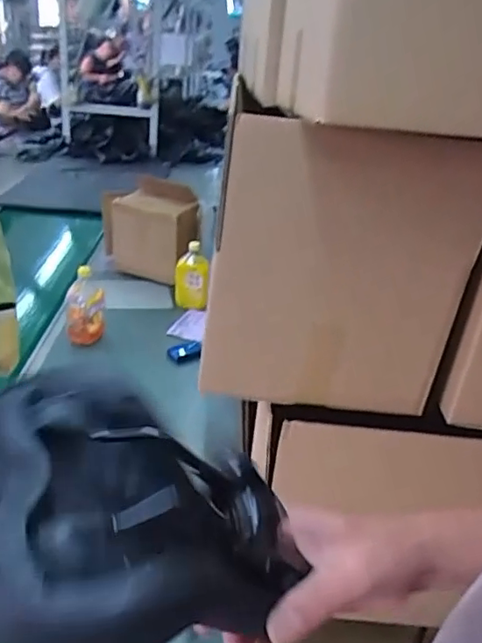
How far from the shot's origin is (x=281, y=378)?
28.63 inches

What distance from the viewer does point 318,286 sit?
0.666 metres

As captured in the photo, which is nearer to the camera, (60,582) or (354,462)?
(60,582)

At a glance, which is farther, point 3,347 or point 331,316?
point 3,347

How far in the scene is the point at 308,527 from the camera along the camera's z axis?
37.9 centimetres

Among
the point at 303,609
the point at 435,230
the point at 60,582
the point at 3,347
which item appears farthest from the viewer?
the point at 3,347

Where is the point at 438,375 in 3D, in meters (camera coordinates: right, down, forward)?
(0.253, 0.070, 0.749)

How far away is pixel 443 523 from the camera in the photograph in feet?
1.326

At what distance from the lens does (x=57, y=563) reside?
212mm

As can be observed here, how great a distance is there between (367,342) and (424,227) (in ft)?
0.497

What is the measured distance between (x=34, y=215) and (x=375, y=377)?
2.326m

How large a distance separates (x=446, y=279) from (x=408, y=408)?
18.9 cm

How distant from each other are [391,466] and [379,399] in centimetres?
8.7

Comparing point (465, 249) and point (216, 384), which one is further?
point (216, 384)

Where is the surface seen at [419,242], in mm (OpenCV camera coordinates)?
(198, -88, 654)

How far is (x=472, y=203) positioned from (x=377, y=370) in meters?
0.225

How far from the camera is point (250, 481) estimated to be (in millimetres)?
320

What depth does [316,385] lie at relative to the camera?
0.742 m

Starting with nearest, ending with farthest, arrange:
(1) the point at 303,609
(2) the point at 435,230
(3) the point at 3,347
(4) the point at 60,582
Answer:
(4) the point at 60,582
(1) the point at 303,609
(2) the point at 435,230
(3) the point at 3,347

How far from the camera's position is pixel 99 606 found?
0.211m

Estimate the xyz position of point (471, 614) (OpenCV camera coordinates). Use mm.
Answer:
(129, 164, 323)

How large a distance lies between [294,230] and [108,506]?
0.414m

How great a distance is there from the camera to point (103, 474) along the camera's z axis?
316 mm
